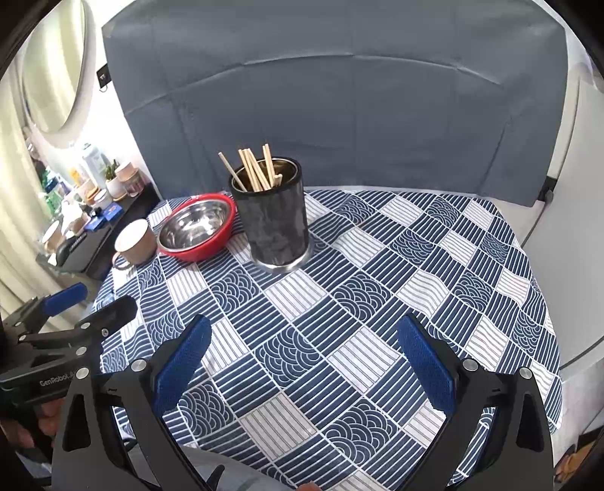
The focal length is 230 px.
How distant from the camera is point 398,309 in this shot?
0.325 metres

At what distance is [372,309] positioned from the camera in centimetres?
33.1

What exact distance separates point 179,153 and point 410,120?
551 millimetres

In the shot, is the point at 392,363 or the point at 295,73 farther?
the point at 295,73

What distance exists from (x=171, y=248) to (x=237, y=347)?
246mm

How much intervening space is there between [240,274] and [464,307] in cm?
39.0

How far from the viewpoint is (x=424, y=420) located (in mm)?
207

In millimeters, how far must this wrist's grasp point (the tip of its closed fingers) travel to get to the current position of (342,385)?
198

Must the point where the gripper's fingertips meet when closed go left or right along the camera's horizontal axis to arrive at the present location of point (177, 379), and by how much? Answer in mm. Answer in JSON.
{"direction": "left", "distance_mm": 49}

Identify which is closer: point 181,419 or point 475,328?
point 181,419

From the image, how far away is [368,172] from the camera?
0.494 m

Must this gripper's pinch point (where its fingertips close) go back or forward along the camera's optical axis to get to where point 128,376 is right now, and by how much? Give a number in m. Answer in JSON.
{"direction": "back", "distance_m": 0.075}

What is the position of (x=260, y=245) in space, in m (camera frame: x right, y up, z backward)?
(-0.062, 0.009, -0.354)

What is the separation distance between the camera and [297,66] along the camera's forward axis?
0.331m

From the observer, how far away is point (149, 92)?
0.366 metres

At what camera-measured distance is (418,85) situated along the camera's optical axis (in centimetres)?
31.8

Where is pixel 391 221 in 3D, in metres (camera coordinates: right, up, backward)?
(0.187, 0.062, -0.452)

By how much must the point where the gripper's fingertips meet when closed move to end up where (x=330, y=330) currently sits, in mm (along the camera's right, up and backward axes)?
(42, -77, -188)

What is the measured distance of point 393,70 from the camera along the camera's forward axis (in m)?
0.307

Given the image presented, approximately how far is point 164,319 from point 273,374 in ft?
0.726

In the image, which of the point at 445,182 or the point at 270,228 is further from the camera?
the point at 445,182

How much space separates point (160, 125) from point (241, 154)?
0.324m

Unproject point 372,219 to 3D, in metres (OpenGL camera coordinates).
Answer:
(0.148, 0.065, -0.463)

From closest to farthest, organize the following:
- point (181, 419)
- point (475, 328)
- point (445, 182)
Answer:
point (181, 419) → point (475, 328) → point (445, 182)

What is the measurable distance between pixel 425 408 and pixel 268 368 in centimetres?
22.2

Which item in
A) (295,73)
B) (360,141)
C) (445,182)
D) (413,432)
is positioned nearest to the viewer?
(413,432)

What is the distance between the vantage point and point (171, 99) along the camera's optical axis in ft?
1.264
